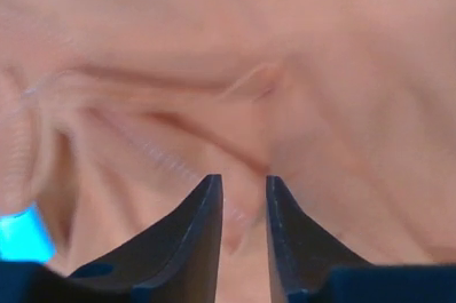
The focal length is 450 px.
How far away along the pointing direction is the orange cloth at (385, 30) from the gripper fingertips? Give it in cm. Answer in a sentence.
For the fingertips to be even with the orange cloth at (385, 30), the arm must advance 4.1 cm.
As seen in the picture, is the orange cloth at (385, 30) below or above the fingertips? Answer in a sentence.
The orange cloth at (385, 30) appears above the fingertips in the picture.
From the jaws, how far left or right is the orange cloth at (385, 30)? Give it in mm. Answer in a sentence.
The arm's lateral step to align the jaws with the orange cloth at (385, 30) is 48 mm to the right.
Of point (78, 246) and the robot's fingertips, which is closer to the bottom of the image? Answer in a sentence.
Point (78, 246) is closer to the bottom edge than the robot's fingertips.
